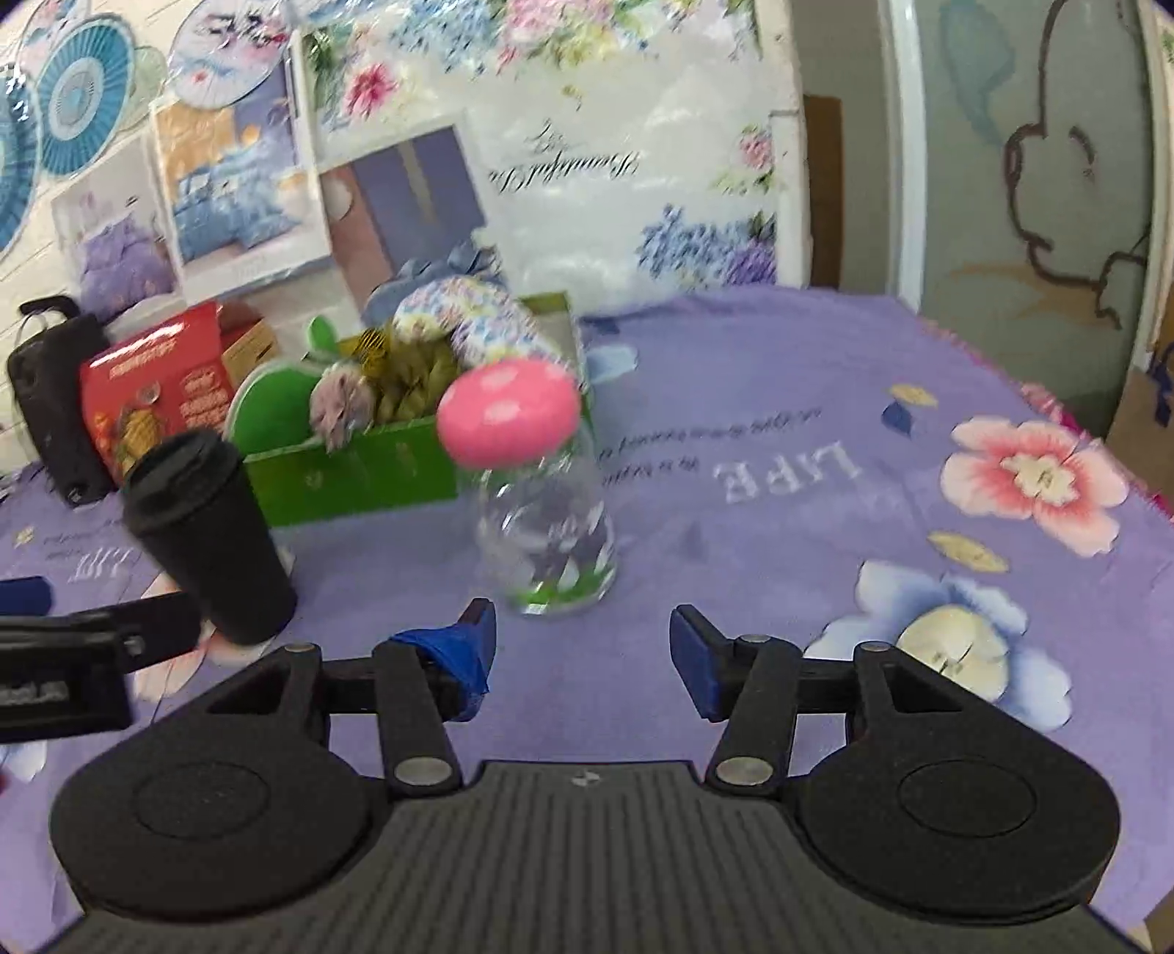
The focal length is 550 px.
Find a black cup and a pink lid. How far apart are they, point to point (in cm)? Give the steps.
Black cup: at (189, 505), depth ≈ 22.5 cm
Pink lid: at (511, 412), depth ≈ 22.0 cm
Gap in the image plane ≈ 17.6 cm
Depth gap = 22.5 − 22.0 = 0.5 cm
Distance = √(gap in the image plane² + depth gap²) = √(17.6² + 0.5²) = 17.6 cm
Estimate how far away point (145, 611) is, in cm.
12.1
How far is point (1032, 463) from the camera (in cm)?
30.6
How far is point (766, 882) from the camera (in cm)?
3.8
